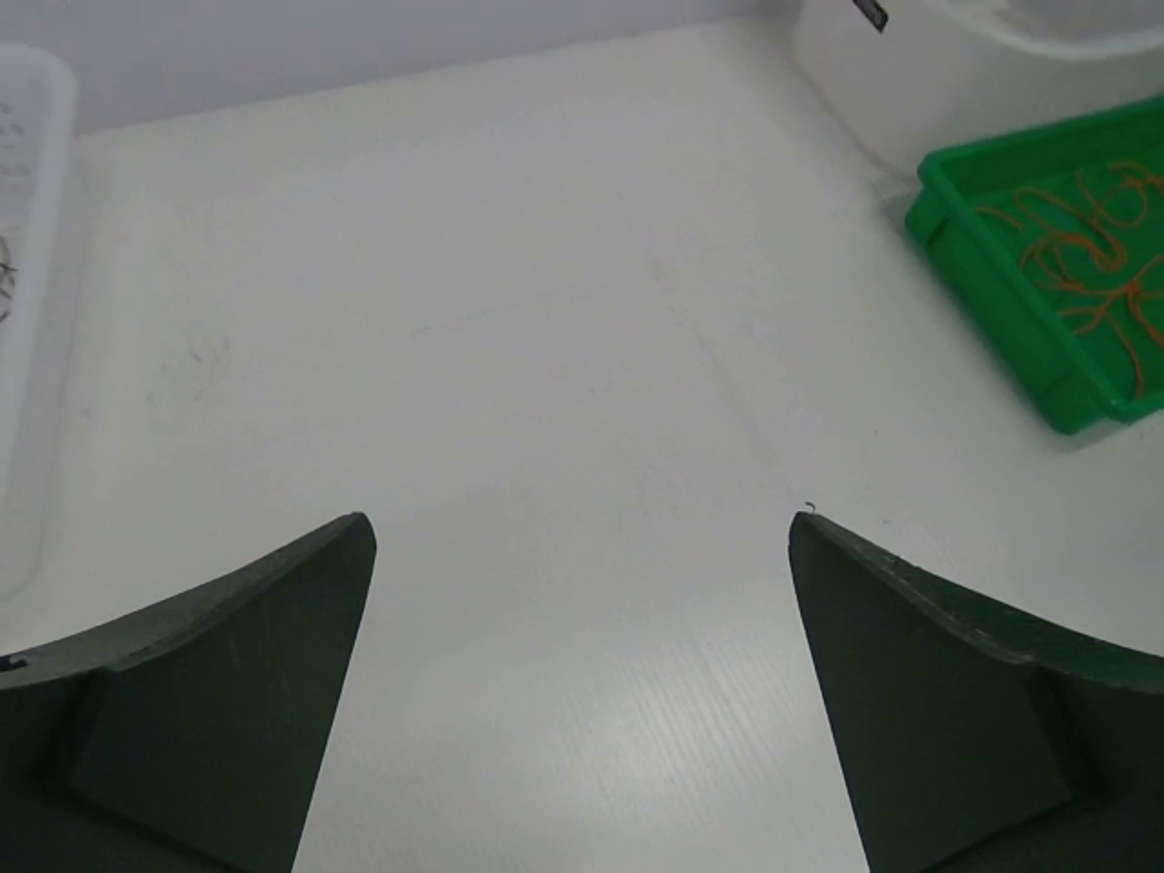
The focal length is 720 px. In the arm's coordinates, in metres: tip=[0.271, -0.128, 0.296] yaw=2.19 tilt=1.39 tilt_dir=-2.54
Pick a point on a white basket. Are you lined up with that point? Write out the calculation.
White basket: at (42, 226)
Where the gripper would land if it went straight down: (531, 722)
Error right in the image ≈ -0.273 m
Error up in the image ≈ 0.227 m
Image right, in the arm's axes = (cos(yaw), sin(yaw)) = (cos(2.19), sin(2.19)) = (-0.580, 0.814)
Image up, in the arm's axes = (-sin(yaw), cos(yaw)) = (-0.814, -0.580)
Move = error right * image right + error up * image up = -0.273 * (-0.580, 0.814) + 0.227 * (-0.814, -0.580) = (-0.026, -0.354) m
Goal = tip + move = (0.271, -0.128) + (-0.026, -0.354) = (0.245, -0.482) m
Length of the move = sqrt((-0.026)^2 + (-0.354)^2) = 0.355 m
Lined up (within 0.02 m)? 0.355 >= 0.02, so no
